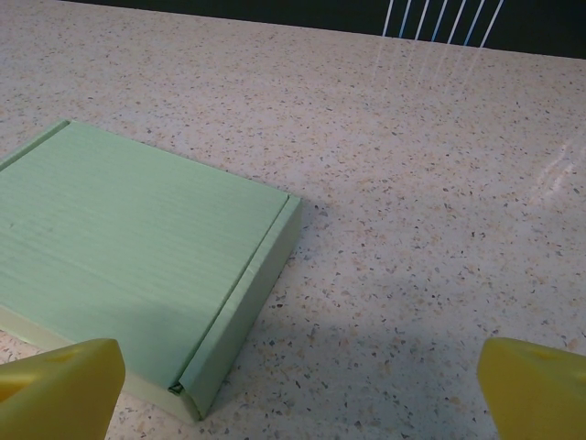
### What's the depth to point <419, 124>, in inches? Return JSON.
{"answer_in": 11.7}

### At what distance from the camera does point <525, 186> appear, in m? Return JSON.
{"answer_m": 0.256}

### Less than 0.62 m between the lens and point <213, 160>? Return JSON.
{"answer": true}

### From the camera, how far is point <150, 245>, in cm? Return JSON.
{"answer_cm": 15.5}

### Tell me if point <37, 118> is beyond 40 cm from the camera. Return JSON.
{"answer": false}

